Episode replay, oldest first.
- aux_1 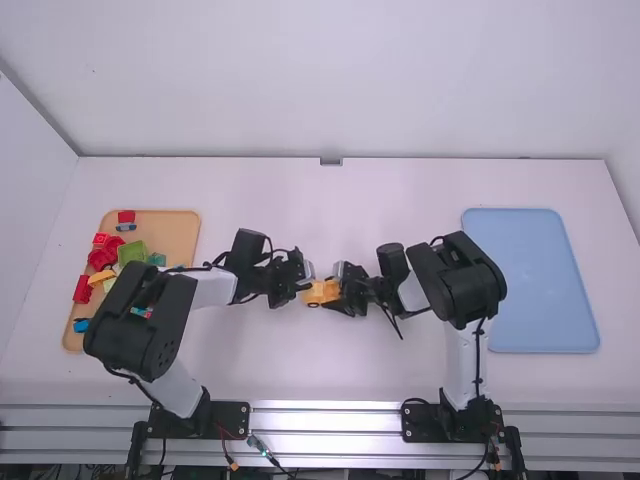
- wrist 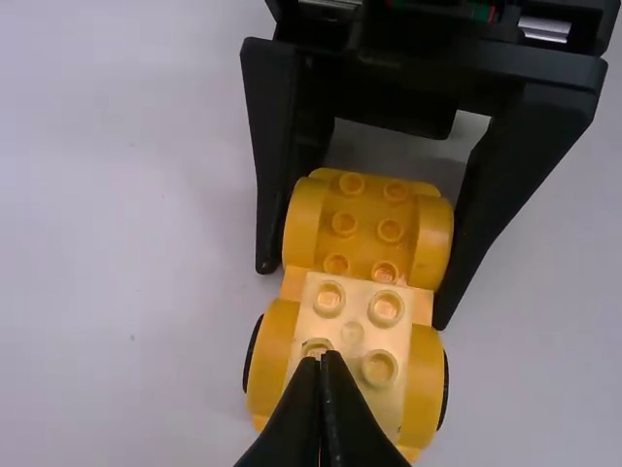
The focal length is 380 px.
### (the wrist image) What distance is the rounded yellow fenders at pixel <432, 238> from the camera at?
Around 12.1cm.

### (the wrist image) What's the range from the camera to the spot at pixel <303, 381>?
Around 7.6cm.

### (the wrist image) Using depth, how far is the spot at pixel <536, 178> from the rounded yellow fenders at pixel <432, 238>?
Around 3.4cm.

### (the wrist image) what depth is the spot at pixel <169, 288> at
Around 14.9cm.

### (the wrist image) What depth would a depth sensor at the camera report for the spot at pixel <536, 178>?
Around 10.4cm.

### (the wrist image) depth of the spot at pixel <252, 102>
Around 12.0cm.

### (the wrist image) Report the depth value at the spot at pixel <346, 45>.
Around 11.3cm.

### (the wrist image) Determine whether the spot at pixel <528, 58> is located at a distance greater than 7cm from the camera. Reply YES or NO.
YES.

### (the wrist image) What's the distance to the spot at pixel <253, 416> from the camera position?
Around 11.3cm.

